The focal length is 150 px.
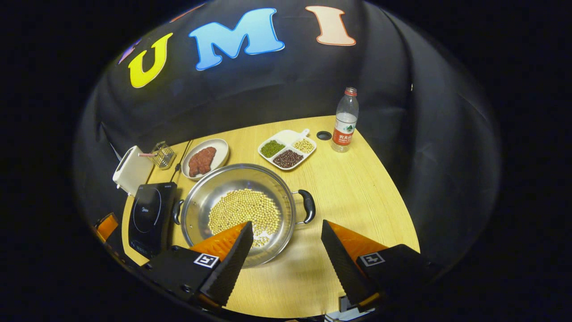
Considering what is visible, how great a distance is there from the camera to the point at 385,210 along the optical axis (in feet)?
0.903

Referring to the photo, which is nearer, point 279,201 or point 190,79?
point 279,201

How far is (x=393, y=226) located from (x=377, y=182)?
0.145 meters

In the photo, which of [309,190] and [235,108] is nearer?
[309,190]

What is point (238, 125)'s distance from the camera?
60.4cm

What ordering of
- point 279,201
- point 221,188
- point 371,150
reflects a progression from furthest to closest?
point 371,150, point 221,188, point 279,201

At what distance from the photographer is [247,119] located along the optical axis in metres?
0.587

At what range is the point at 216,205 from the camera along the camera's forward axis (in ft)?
1.133

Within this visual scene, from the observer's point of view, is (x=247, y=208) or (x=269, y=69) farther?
(x=269, y=69)

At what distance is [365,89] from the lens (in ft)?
1.594

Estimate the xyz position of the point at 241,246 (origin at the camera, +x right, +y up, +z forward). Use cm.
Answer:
(-3.8, -7.9, 9.9)

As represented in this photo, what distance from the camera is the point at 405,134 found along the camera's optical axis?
0.524 meters

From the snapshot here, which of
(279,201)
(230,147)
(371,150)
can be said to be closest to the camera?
(279,201)

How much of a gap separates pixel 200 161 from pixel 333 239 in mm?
497

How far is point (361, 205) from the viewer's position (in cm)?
30.1

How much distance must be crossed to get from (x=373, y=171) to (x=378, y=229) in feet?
0.622

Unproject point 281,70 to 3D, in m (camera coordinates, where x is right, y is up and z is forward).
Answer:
(-0.021, 0.400, 0.432)

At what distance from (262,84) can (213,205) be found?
1.662 feet

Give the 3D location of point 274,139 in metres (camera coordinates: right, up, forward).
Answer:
(-0.044, 0.098, 0.493)

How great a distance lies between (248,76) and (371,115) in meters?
0.585

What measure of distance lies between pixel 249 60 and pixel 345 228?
0.599 m

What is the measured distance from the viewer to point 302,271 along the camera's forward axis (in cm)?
21.4

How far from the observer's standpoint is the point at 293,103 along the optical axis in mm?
550
